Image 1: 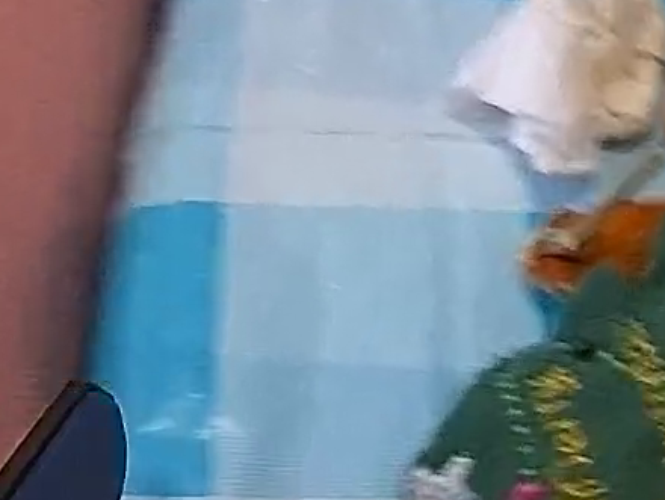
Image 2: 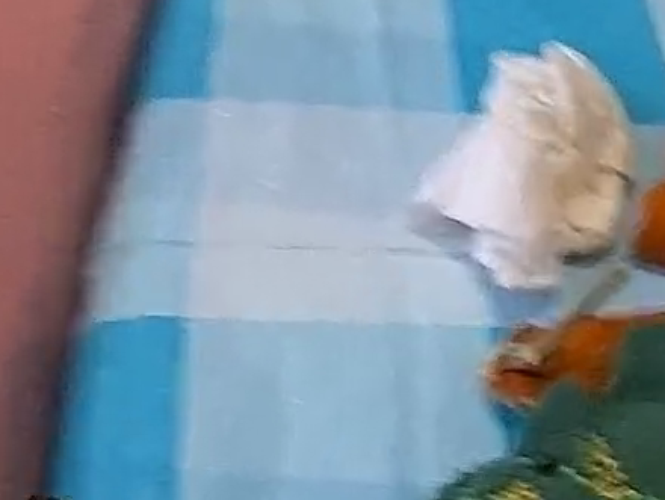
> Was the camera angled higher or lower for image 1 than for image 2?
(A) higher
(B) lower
(B)
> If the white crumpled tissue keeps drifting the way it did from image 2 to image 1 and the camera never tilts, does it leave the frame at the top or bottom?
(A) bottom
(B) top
(B)
